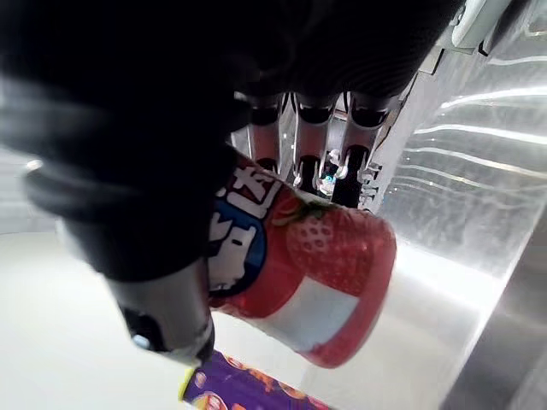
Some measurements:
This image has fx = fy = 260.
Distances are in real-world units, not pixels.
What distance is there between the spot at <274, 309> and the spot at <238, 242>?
approximately 0.026m

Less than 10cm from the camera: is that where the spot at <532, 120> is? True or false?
false

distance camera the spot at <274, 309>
approximately 0.087m

